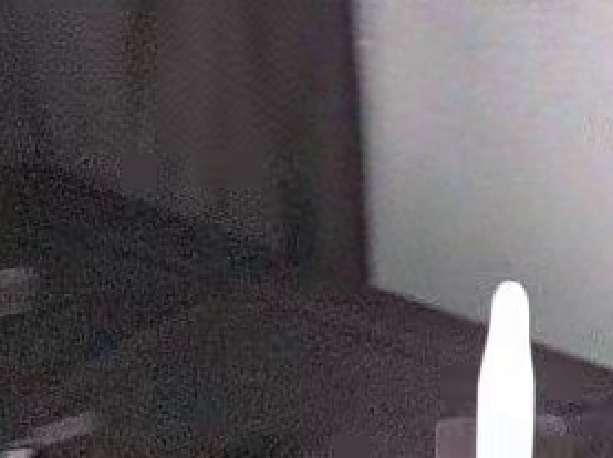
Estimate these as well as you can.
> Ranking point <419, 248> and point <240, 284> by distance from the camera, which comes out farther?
point <419, 248>
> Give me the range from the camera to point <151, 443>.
approximately 46.8cm
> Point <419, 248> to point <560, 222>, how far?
approximately 18.4cm
